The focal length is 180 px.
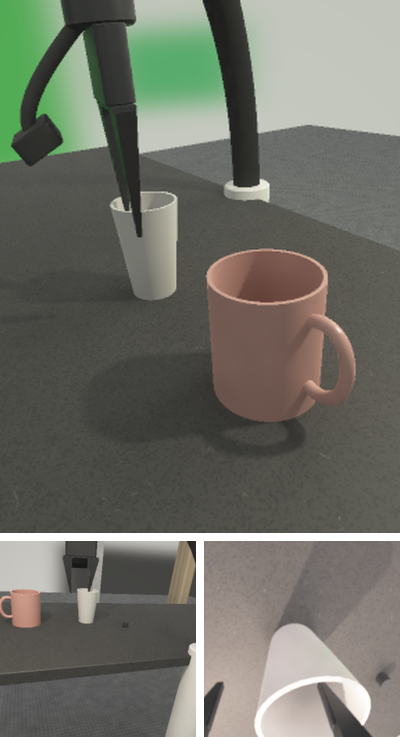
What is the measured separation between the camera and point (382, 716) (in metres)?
0.30

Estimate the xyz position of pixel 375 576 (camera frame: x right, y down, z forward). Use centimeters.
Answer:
(8.5, -7.1, 18.8)

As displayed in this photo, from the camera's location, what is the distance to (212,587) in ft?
0.53

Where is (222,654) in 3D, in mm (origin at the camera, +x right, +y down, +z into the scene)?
(-93, 18, 194)

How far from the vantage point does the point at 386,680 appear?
0.23 meters

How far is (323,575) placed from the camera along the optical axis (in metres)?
0.18

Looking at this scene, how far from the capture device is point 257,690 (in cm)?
22.3

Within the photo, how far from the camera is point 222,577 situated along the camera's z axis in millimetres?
161

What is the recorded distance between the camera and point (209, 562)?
0.15 metres

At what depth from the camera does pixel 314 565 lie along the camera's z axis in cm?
17.3

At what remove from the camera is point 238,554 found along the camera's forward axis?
6.10 inches

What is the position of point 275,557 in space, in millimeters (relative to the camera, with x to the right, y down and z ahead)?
(-23, -80, 163)
